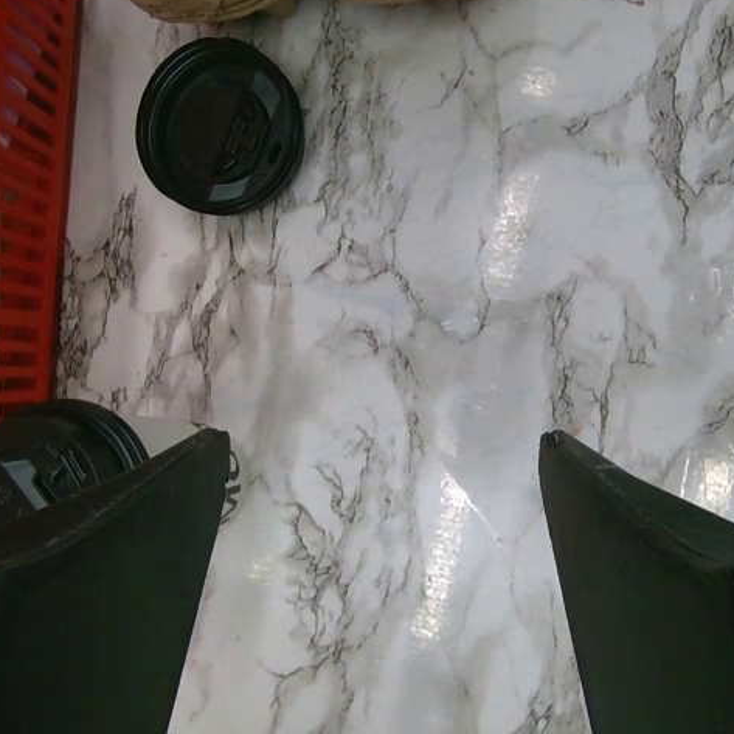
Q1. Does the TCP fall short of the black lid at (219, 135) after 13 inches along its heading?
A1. No

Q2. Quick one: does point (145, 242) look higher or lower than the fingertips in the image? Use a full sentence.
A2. In the image, point (145, 242) appears higher than the fingertips.

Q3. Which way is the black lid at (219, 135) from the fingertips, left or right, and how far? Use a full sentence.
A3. The arm's lateral step to align the jaws with the black lid at (219, 135) is 4 inches to the left.

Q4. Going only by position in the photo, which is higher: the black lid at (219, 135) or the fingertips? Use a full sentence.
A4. In the photo, the black lid at (219, 135) appears higher than the fingertips.

